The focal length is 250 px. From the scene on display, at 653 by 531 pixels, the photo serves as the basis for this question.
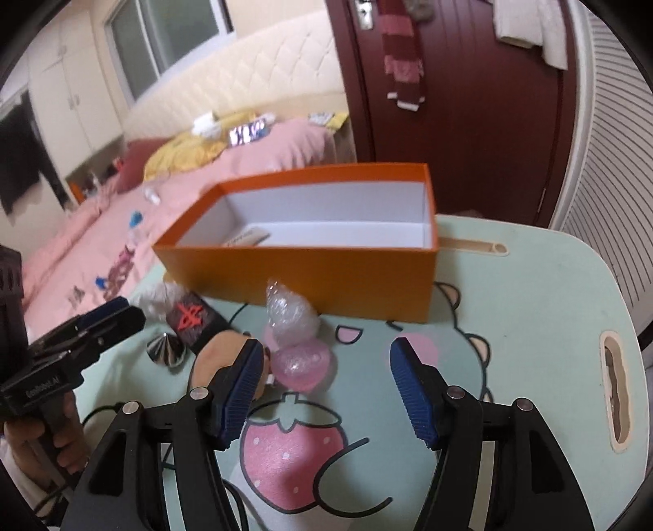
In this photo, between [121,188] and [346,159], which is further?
[121,188]

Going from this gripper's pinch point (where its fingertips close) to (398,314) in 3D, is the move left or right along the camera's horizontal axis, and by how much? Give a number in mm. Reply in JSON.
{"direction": "right", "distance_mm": 49}

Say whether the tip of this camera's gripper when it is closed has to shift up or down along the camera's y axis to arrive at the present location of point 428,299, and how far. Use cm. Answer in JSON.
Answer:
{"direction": "up", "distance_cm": 2.3}

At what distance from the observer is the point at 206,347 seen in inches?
5.95

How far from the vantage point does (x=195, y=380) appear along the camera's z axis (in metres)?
0.14

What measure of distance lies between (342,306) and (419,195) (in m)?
0.14

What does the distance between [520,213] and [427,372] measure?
38.67 inches

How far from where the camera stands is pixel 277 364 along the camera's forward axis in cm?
15.8

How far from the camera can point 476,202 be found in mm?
802

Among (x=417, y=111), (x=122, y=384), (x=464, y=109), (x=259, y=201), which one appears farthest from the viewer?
(x=417, y=111)

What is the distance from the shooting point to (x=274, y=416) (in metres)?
0.14

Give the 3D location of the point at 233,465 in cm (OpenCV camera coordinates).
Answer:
(-5.8, 11.7, 11.7)

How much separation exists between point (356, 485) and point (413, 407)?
6.7 centimetres

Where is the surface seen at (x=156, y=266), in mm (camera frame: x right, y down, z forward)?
(-247, -17, 307)

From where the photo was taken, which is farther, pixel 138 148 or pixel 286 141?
pixel 138 148

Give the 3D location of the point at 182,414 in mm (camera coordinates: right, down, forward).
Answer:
(-46, 43, 62)

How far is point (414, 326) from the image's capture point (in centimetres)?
17.0

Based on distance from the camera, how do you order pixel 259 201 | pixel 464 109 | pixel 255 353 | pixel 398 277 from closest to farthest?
pixel 255 353, pixel 398 277, pixel 259 201, pixel 464 109

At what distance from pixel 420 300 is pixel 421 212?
0.12m

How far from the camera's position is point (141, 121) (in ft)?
3.72

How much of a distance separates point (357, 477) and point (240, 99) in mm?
1227

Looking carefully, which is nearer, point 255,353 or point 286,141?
point 255,353

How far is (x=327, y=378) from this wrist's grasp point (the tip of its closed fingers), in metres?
0.04

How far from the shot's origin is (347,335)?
0.18m

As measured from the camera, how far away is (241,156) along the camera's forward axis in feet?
2.21

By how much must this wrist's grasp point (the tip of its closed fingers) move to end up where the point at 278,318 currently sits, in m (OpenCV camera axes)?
(-0.032, -0.010, 0.028)

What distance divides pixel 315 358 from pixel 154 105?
1748 millimetres
